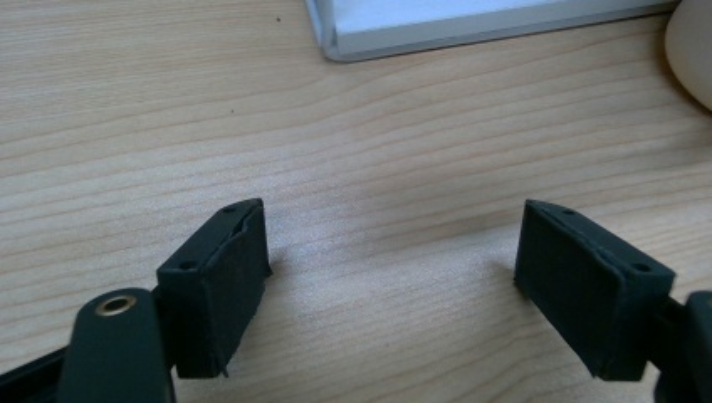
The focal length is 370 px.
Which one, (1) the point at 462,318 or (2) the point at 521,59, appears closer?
(1) the point at 462,318

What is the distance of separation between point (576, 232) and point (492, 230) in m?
0.039

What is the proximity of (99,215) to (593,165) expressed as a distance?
0.163 metres

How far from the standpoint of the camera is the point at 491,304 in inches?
3.99

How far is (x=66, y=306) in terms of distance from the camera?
101 mm

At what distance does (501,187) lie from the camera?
0.393ft

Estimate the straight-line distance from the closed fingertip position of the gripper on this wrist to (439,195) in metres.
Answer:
0.020

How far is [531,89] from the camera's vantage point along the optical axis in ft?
0.462

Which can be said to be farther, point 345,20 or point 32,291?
point 345,20

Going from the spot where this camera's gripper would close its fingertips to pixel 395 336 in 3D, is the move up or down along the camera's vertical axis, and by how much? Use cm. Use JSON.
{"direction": "down", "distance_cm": 2.9}

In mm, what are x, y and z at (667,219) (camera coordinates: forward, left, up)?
(114, -98, -5)

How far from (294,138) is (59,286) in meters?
0.083

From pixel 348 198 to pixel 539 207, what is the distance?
5.6cm

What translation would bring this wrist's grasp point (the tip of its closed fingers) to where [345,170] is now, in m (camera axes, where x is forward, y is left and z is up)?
(0.009, 0.013, 0.018)

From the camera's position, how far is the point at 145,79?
14.4 cm

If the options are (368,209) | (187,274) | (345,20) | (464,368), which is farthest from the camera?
(345,20)

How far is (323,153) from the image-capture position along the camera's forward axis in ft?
0.414

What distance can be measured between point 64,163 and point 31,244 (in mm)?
30

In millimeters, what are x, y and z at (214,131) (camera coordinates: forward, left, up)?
(131, 51, 25)

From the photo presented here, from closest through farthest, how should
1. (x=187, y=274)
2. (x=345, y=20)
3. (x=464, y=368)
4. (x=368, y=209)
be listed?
(x=187, y=274) → (x=464, y=368) → (x=368, y=209) → (x=345, y=20)

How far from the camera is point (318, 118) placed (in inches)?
5.27

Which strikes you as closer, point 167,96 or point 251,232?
point 251,232

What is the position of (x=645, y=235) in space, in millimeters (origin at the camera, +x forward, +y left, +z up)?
(111, -89, -10)

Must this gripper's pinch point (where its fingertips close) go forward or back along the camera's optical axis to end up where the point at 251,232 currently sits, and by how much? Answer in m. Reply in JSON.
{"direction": "back", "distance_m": 0.033}

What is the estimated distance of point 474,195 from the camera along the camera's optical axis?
118 millimetres

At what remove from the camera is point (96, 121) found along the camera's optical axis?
13.3 centimetres

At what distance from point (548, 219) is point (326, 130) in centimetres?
7.9
